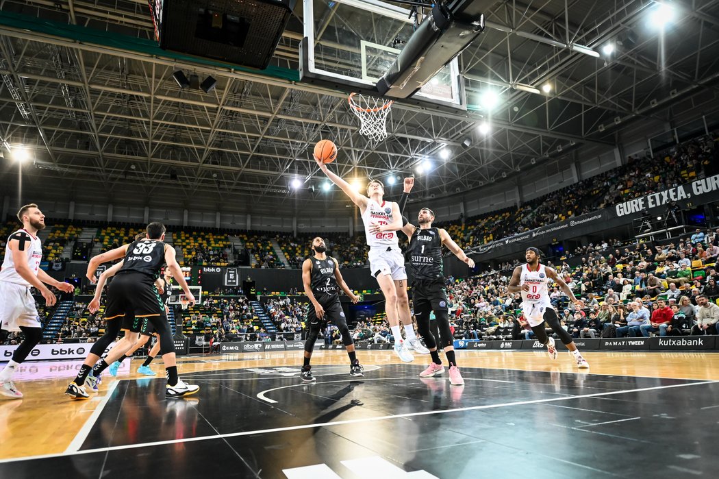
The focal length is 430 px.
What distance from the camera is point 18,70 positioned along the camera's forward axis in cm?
1647

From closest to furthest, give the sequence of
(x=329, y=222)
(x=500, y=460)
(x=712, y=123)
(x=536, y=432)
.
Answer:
1. (x=500, y=460)
2. (x=536, y=432)
3. (x=712, y=123)
4. (x=329, y=222)

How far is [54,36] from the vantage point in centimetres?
1271

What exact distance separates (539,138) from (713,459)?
1042 inches

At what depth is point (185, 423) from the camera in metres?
3.11

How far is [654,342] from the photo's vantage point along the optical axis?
33.6ft

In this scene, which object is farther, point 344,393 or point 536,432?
point 344,393

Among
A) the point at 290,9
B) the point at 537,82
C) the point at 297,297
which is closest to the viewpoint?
the point at 290,9

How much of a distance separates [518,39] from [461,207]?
18671mm

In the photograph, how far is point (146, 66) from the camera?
17.9 meters

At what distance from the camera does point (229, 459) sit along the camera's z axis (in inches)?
83.6

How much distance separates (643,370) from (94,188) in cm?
3614

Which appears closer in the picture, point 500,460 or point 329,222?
point 500,460

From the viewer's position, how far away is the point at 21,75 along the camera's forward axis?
53.6 ft

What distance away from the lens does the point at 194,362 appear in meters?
13.3

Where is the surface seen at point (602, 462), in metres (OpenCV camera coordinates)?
(1.04, 0.95, 1.84)

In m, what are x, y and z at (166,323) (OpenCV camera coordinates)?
(-2.20, 0.96, 4.90)

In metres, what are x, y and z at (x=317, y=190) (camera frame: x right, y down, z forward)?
(-3.10, -3.58, 31.67)

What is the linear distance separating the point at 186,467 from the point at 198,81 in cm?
1764

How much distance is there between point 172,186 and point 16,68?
16776 mm

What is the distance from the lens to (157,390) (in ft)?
17.9

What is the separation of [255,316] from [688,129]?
26531 millimetres

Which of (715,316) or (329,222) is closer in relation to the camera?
(715,316)
